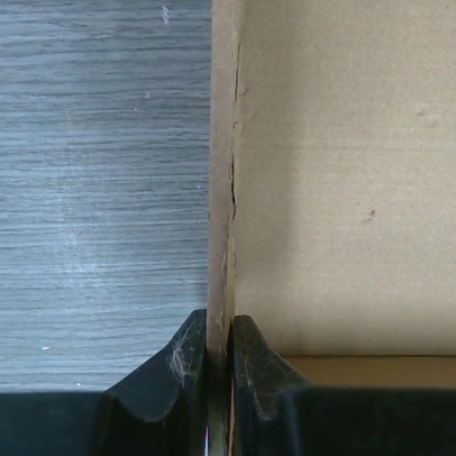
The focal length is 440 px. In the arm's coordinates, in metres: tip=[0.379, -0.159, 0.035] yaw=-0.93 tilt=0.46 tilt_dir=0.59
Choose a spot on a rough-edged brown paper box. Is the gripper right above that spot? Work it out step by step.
Rough-edged brown paper box: at (398, 133)
Going straight down, the gripper lands at: (216, 316)
Offset right in the image ≈ 0.061 m
Offset up in the image ≈ 0.058 m
Image right, in the arm's axes = (cos(yaw), sin(yaw)) = (cos(-0.93), sin(-0.93)) = (0.598, -0.802)
Image up, in the arm's axes = (-sin(yaw), cos(yaw)) = (0.802, 0.598)
Move = offset right × image right + offset up × image up = 0.061 × (0.598, -0.802) + 0.058 × (0.802, 0.598) = (0.083, -0.014) m
Target = tip + move = (0.379, -0.159) + (0.083, -0.014) = (0.462, -0.173) m
Length of the move = √(0.083² + (-0.014)²) = 0.084 m
Lined up (within 0.02 m)? 0.084 ≥ 0.02, so no
